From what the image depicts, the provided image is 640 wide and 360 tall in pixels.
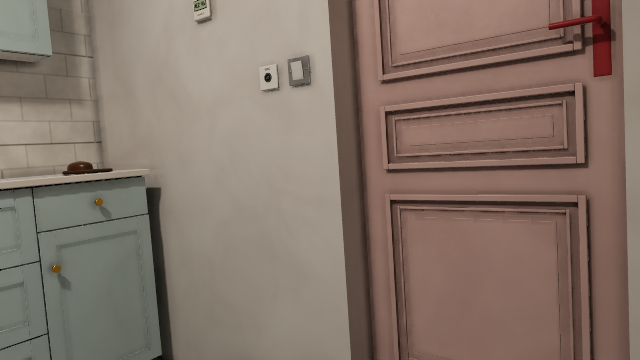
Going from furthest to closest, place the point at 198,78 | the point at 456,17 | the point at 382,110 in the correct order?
the point at 198,78
the point at 382,110
the point at 456,17

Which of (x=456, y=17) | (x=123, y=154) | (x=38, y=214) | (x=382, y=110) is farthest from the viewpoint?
(x=123, y=154)

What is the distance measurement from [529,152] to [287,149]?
739mm

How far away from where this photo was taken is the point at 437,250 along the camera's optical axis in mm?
1419

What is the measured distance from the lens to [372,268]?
5.137 ft

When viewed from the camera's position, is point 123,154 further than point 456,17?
Yes

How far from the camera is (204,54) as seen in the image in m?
1.753

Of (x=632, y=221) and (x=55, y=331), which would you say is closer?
(x=632, y=221)

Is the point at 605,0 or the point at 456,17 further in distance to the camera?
the point at 456,17

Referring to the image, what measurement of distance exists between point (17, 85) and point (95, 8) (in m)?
0.503

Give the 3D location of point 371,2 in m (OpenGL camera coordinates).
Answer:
(0.163, 0.561, -1.474)

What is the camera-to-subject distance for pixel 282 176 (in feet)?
5.196

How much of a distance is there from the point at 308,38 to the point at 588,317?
43.63 inches

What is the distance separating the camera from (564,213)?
3.964 ft

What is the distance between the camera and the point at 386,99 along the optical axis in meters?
1.476

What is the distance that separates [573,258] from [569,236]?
59 millimetres

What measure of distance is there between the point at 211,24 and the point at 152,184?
744mm

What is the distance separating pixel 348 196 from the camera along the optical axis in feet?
4.885

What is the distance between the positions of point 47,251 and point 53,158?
61.5 centimetres

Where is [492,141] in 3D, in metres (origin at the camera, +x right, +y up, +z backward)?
(0.480, 0.107, -1.297)

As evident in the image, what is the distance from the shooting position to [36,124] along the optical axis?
2.000 m

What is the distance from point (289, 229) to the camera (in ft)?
5.210

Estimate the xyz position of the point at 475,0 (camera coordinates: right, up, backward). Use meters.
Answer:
(0.428, 0.494, -1.284)
